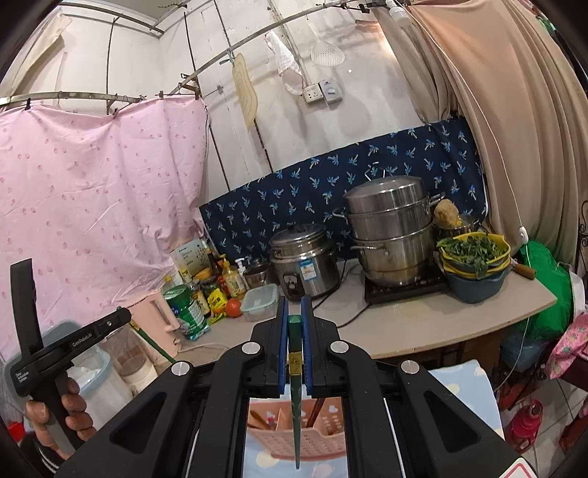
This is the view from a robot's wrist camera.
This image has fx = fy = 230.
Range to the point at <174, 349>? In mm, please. approx. 674 mm
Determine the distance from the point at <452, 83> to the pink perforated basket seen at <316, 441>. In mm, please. approx. 1191 mm
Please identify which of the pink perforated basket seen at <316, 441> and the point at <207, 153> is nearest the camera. the pink perforated basket seen at <316, 441>
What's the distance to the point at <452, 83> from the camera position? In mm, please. approx. 573 mm
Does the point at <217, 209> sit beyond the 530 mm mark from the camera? yes
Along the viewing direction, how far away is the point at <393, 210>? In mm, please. approx. 573 mm
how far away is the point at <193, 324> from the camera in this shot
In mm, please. approx. 799 mm
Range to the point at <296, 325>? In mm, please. approx. 97 mm
